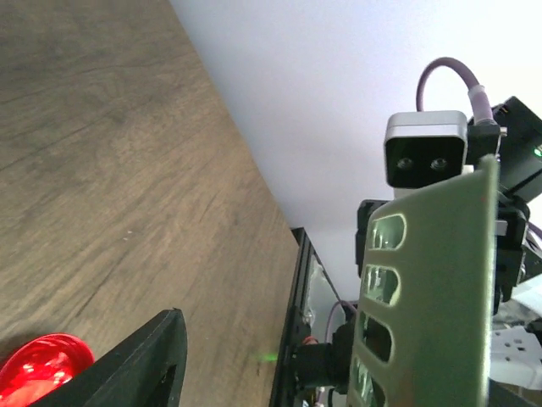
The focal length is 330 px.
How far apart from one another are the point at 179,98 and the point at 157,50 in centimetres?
6.7

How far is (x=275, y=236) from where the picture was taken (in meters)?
0.62

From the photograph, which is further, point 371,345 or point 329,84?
point 329,84

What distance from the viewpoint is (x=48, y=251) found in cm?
24.4

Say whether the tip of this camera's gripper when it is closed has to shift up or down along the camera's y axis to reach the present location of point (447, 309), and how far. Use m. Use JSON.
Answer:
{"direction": "up", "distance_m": 0.018}

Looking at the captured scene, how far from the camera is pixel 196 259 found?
0.40 m

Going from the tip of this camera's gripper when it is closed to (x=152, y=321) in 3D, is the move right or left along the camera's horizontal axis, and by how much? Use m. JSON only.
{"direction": "left", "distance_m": 0.031}

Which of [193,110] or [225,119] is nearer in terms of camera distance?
[193,110]

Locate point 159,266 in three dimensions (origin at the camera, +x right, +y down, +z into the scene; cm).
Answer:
(-11.8, 6.2, 34.0)

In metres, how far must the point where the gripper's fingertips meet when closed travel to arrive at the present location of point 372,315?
0.03

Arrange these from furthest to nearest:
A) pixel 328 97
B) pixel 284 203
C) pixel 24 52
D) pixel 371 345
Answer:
pixel 284 203 > pixel 328 97 > pixel 24 52 > pixel 371 345

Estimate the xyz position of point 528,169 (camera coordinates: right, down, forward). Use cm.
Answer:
(18.8, -2.7, 24.2)

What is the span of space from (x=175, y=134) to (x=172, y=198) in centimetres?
9.3

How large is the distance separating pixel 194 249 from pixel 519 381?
1.405 ft

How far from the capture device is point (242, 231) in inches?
20.21

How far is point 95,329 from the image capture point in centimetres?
26.0

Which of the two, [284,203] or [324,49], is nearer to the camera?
[324,49]

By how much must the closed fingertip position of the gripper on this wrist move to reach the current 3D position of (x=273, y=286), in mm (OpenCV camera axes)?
(-1, 100, 467)

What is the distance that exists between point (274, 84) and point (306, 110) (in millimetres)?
75

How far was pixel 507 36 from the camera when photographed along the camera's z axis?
0.50 m

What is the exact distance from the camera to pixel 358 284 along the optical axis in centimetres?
84.7

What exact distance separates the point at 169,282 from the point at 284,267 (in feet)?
1.01

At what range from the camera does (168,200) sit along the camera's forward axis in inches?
14.97

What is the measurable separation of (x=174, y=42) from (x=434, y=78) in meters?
0.43

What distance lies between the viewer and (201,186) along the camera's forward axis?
44.7cm

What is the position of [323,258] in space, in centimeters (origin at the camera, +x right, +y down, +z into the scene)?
(12.0, 12.8, 82.2)

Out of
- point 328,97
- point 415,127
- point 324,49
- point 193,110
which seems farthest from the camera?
point 328,97
